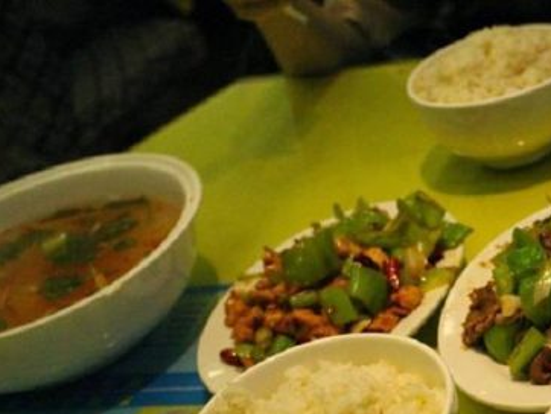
Q: Ignore everything else; how wide is the green bell pepper slice at (311,259) (centimeters)?
A: Around 2.5 cm, I'd say.
